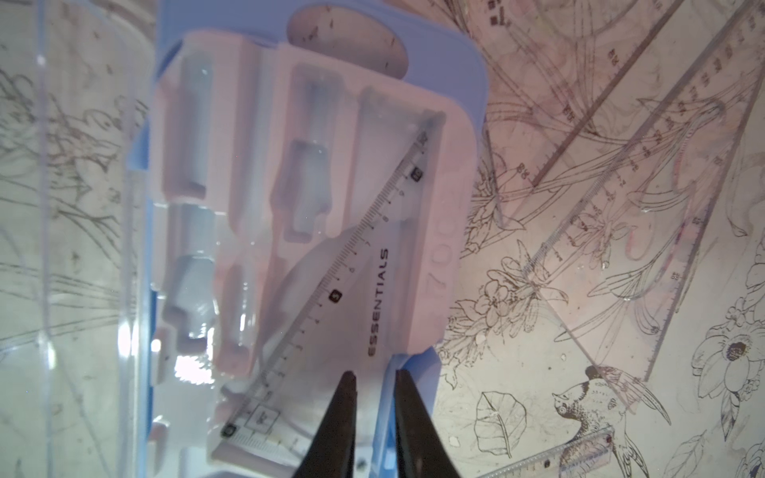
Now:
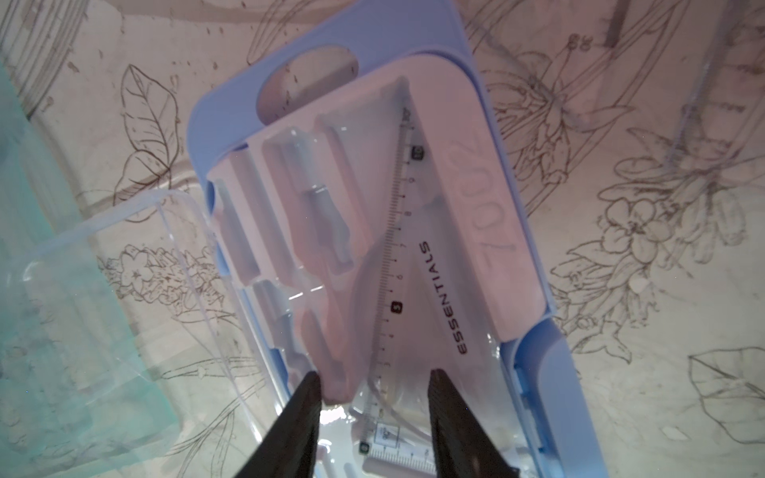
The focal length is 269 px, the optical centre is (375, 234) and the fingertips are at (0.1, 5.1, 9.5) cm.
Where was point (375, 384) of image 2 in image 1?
[275, 364]
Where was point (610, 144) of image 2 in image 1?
[506, 243]
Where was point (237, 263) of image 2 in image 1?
[167, 166]
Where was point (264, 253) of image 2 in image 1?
[225, 178]
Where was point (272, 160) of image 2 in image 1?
[294, 88]
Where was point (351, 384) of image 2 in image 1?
[252, 360]
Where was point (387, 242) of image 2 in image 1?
[356, 234]
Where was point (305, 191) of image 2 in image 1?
[300, 140]
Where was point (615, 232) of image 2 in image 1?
[484, 300]
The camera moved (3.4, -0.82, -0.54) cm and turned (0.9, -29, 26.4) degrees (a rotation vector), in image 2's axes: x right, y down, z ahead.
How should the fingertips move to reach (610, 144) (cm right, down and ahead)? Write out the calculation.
In image 1: (506, 243)
Lens distortion: small
Without the rotation = (506, 243) rotated by (-0.9, 29, -26.4) degrees = (734, 119)
Shift in x = 734 − 610 = 124 px
Pixels from centre = 734 − 375 = 359 px
Depth = (focal length × move right − pixels from centre × move ahead) ÷ shift = (269 × 3.4 − 359 × (-0.54)) ÷ 124 = (914.6 − (-193.86)) ÷ 124 = 1108.46 ÷ 124 = 8.9 cm
Right of the camera ≈ 7.8 cm
Down from the camera ≈ -2.8 cm
From the fingertips = (right, down, depth) − fingertips = (7.8, -2.8, 8.9) − (0.1, 5.1, 9.5) = (7.7, -7.9, -0.6) cm
Is that point where the fingertips would close? no
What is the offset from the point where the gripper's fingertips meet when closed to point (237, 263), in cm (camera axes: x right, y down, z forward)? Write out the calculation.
In image 1: (167, 166)
Lens distortion: small
Without the rotation = (167, 166) rotated by (-0.9, 29, -26.4) degrees = (325, 236)
Shift in x = 325 − 237 = 88 px
Pixels from centre = 325 − 375 = -50 px
Depth = (focal length × move right − pixels from centre × move ahead) ÷ shift = (269 × 3.4 − (-50) × (-0.54)) ÷ 88 = (914.6 − 27) ÷ 88 = 887.6 ÷ 88 = 10.1 cm
Right of the camera = (x − centre x) × depth ÷ focal length = (237 − 375) × 10.1 ÷ 269 = -5.2 cm
Down from the camera = (y − centre y) × depth ÷ focal length = (263 − 234) × 10.1 ÷ 269 = 1.1 cm
From the fingertips = (right, down, depth) − fingertips = (-5.2, 1.1, 10.1) − (0.1, 5.1, 9.5) = (-5.3, -4.0, 0.6) cm
Is that point where the fingertips would close? no
